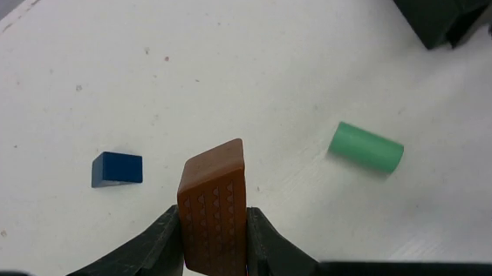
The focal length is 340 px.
To help a person at the camera spot the brown-orange block at [211, 191], should I tell them it's left or right of the mint-green cylinder at [354, 144]?
Options: right | left

left

To slide the mint-green cylinder at [354, 144] toward the centre of the photo, which side of it should you push on, left or right?
Options: right | left

right

If two balls were rolled at equal speed straight from the camera, one to the brown-orange block at [211, 191] and one to the blue block at [114, 168], which object would be hit first, the brown-orange block at [211, 191] or the blue block at [114, 168]?
Options: the blue block | the brown-orange block

the brown-orange block

With +z pointing forward from the camera, does the brown-orange block at [211, 191] have the lesser z coordinate compared with the mint-green cylinder at [354, 144]?
Options: no | yes

yes

Would a robot be mistaken if it reported that the blue block at [114, 168] appears right of the brown-orange block at [211, 191] in the camera image?
Options: yes | no

yes

